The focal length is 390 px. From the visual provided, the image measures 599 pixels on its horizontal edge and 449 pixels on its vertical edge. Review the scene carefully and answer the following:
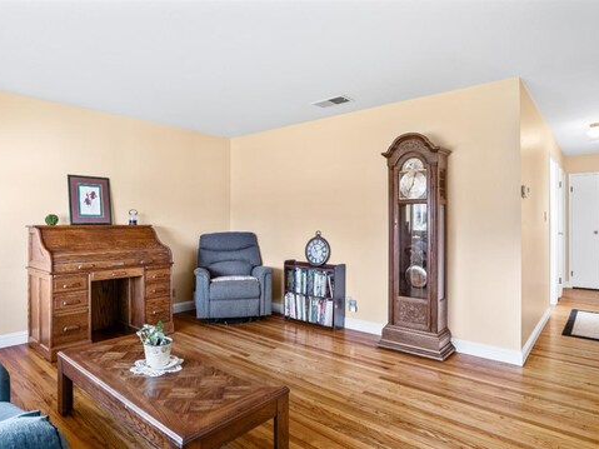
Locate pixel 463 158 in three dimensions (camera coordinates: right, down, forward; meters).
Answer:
(1.44, -0.59, 3.53)

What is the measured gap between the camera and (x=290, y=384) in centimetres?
279

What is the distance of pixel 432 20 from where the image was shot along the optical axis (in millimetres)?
2336

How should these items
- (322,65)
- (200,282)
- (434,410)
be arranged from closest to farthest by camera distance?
(434,410), (322,65), (200,282)

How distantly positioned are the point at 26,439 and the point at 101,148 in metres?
3.81

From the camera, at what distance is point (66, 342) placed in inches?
128

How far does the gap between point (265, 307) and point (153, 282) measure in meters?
1.28

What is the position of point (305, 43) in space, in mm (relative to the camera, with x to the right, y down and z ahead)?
(38, -1201, 2599)

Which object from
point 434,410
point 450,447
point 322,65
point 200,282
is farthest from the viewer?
point 200,282

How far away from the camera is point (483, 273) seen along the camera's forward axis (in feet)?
11.3

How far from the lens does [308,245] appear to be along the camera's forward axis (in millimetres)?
4572

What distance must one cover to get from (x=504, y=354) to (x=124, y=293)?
3.66 metres

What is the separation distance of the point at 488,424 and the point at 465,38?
236 centimetres

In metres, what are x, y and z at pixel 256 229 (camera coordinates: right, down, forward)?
(-0.58, 0.07, 5.23)

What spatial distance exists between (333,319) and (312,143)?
2.03 metres

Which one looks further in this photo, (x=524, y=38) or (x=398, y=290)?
(x=398, y=290)

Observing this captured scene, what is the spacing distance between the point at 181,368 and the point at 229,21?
78.5 inches

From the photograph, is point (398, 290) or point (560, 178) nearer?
point (398, 290)

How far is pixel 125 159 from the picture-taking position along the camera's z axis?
4.33 meters

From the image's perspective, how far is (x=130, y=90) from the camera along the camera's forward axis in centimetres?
347

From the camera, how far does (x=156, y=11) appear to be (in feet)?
7.16

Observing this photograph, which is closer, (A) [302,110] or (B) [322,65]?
(B) [322,65]

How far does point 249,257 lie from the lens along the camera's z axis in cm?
482
